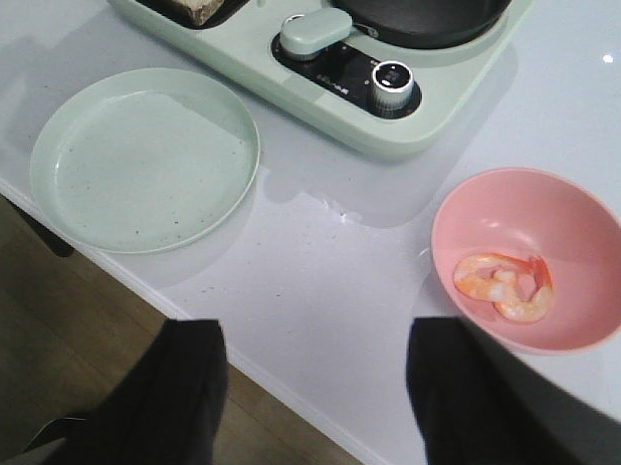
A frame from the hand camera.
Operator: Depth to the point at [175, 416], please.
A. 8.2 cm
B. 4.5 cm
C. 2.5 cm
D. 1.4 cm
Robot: A
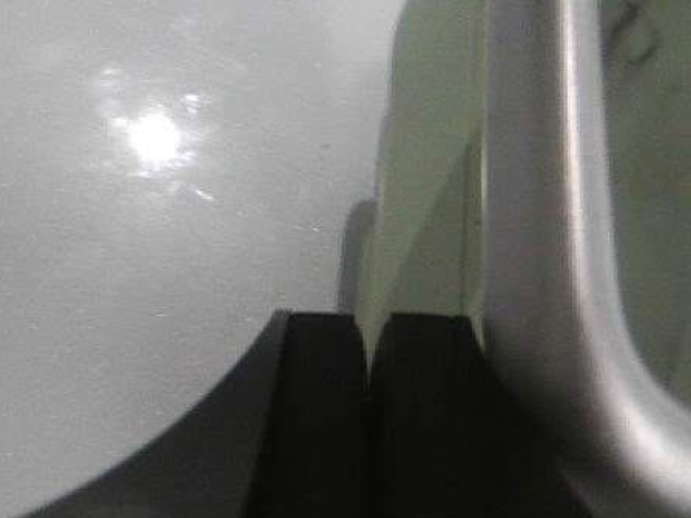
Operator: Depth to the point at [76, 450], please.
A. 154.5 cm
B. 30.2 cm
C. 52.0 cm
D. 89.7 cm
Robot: B
